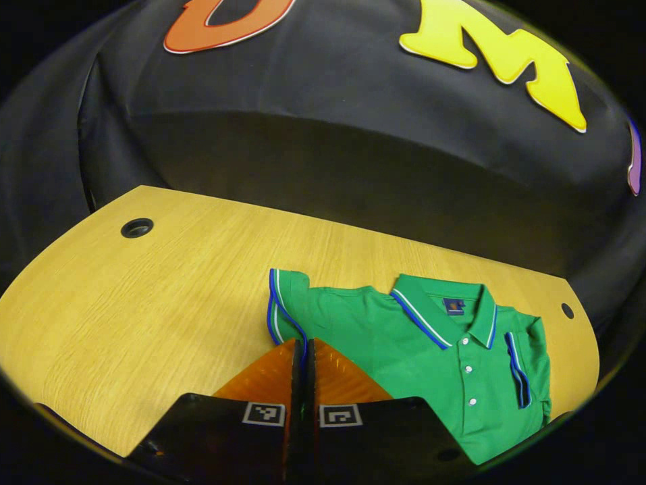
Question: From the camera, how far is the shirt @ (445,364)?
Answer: 172 mm

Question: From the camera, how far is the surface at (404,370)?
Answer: 166 mm

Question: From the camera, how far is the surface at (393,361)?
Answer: 175 mm

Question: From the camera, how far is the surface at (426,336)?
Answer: 198 mm

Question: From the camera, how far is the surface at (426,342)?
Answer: 192 mm

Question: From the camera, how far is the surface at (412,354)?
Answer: 180 mm

